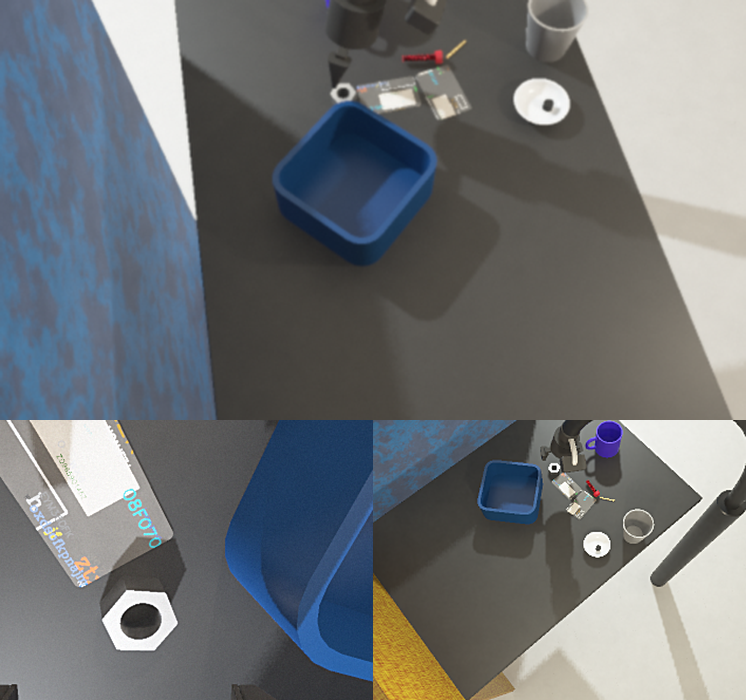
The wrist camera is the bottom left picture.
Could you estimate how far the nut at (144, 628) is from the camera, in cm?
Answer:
20.0 cm.
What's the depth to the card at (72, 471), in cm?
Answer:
16.9 cm.
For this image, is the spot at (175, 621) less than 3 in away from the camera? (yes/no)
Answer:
No.
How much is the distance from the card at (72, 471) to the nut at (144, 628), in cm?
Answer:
8.4 cm.
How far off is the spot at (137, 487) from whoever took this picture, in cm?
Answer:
17.9 cm.
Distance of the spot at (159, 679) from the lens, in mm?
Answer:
225 mm.
